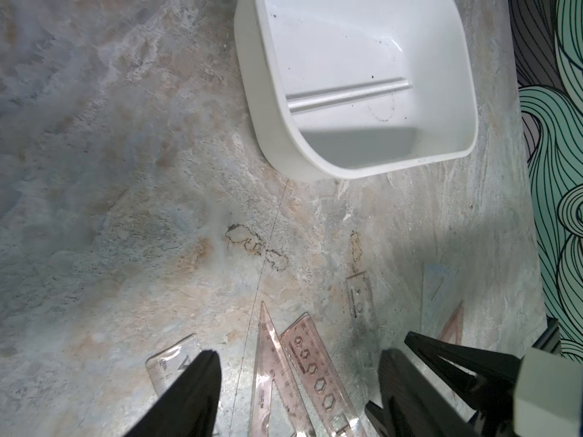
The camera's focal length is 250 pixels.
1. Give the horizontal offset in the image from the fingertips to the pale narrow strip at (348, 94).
4.9 centimeters right
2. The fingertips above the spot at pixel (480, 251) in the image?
no
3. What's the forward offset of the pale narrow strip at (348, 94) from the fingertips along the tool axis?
21.3 centimeters
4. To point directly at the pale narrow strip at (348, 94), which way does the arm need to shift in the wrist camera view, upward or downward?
up
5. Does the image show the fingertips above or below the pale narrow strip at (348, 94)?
below
